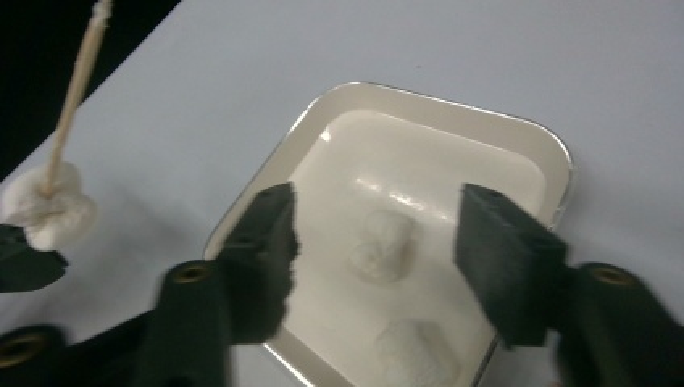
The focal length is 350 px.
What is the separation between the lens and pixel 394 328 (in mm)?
155

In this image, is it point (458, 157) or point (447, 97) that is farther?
point (447, 97)

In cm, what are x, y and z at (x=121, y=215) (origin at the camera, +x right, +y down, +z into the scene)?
(-16.8, 1.6, 26.7)

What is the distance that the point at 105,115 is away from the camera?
0.35 metres

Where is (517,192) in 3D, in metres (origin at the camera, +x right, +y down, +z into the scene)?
(0.083, -0.001, 0.165)

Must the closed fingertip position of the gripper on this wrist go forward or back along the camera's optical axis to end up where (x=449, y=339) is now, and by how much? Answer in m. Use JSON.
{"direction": "forward", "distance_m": 0.033}

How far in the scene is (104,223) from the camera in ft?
0.89

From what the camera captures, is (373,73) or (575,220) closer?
(575,220)

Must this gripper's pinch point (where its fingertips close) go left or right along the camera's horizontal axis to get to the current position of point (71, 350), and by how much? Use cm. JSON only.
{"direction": "left", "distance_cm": 5.2}

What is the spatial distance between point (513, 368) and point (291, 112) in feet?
0.67

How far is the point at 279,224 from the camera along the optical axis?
0.08 metres

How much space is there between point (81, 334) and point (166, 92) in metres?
0.22

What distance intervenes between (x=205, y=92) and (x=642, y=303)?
1.050ft

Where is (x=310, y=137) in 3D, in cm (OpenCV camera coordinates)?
(-1.9, -3.6, 22.3)

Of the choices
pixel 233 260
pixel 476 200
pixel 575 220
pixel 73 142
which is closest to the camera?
pixel 233 260

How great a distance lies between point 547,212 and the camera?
146mm

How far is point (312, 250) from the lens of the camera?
0.19 meters

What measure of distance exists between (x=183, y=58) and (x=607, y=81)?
0.35 m

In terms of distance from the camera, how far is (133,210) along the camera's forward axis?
0.871 feet

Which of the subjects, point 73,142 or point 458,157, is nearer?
point 458,157

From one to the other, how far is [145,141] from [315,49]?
0.549 feet

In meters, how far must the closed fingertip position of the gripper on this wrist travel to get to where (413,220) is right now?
0.07

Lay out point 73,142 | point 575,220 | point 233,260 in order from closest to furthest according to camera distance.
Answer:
point 233,260 < point 575,220 < point 73,142

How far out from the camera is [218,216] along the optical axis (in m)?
0.23

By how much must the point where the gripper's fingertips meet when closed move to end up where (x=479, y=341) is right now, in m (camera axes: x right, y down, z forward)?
(0.046, 0.050, 0.025)

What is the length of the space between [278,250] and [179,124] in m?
0.26

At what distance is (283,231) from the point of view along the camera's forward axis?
3.44 inches
